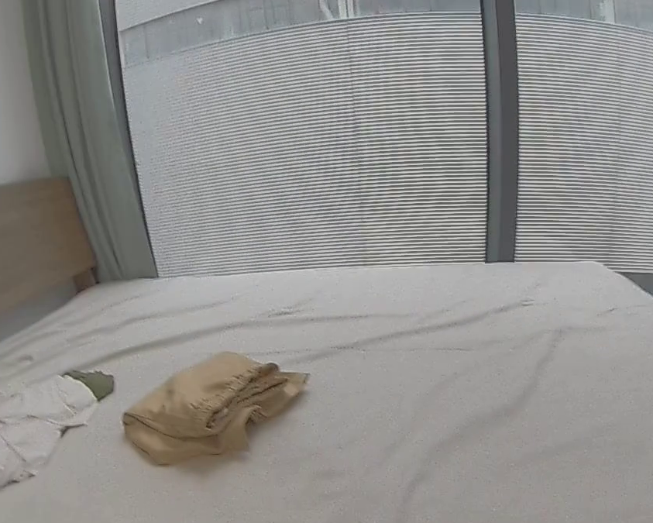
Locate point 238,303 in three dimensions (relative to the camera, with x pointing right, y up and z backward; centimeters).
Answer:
(-24.8, -11.3, -112.0)

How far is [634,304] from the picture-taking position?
2.894 ft

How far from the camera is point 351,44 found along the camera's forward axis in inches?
55.24

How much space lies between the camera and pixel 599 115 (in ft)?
4.03

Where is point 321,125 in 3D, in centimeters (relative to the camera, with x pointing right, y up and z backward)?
(-1.8, 49.4, -147.8)

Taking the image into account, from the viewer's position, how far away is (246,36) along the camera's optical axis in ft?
4.72

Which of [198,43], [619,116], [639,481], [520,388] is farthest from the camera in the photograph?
[198,43]

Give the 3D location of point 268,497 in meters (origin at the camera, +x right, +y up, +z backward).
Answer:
(-0.070, -0.269, -0.411)

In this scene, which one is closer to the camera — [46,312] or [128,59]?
[46,312]

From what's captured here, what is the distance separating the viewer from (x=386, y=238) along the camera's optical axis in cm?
152.0

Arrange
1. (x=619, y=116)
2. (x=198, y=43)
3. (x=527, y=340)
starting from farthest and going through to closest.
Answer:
(x=198, y=43) > (x=619, y=116) > (x=527, y=340)

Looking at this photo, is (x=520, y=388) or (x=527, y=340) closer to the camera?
(x=520, y=388)

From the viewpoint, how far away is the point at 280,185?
1.54 m

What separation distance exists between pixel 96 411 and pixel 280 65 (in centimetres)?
129.4

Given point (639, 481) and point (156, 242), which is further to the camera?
point (156, 242)

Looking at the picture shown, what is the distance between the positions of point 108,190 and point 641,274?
203.7 centimetres

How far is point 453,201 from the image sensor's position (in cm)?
146.9

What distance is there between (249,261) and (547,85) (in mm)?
1250

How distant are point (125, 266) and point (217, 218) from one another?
0.42 metres

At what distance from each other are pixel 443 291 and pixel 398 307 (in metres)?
0.17

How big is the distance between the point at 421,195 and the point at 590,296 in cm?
70.8

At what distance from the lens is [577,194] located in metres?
1.30

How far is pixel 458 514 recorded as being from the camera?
0.35 m
